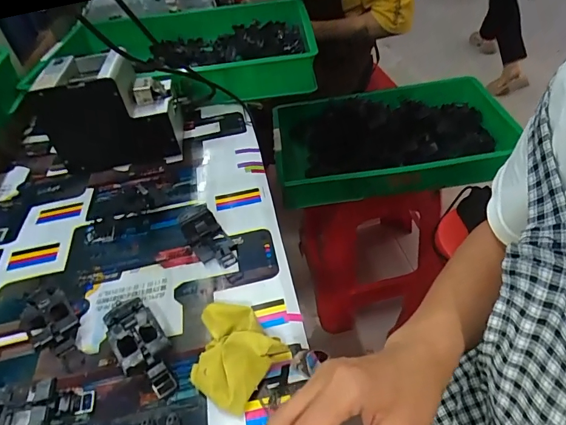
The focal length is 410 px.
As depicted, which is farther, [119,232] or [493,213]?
[119,232]

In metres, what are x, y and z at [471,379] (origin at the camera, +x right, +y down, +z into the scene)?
(0.188, 0.167, 0.409)

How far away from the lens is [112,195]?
60.6 cm

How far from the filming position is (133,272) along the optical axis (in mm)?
495

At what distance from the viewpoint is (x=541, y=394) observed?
0.246m

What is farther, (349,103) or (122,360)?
(349,103)

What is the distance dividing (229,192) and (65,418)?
1.079ft

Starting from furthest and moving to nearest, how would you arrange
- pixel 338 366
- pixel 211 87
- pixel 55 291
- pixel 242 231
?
pixel 211 87 > pixel 242 231 > pixel 55 291 > pixel 338 366

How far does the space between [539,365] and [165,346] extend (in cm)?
30.4

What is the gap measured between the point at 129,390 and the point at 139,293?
11.6 centimetres

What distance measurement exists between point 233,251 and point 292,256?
1.046 metres

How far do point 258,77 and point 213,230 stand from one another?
323 mm

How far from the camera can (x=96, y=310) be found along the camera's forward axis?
0.461 meters

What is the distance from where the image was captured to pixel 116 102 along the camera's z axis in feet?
1.894

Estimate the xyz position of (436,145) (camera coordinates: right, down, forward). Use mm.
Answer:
(360, -157, 966)

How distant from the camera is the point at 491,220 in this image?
1.143 ft

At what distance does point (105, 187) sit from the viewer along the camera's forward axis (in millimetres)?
625

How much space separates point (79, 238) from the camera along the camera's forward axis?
547 millimetres

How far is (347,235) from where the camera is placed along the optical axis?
1504 mm

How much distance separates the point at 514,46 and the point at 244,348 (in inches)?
82.08

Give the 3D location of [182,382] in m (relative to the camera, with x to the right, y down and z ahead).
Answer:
(-0.094, 0.159, 0.384)

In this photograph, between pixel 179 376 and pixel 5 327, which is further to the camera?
pixel 5 327

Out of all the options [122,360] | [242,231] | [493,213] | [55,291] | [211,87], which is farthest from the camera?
[211,87]
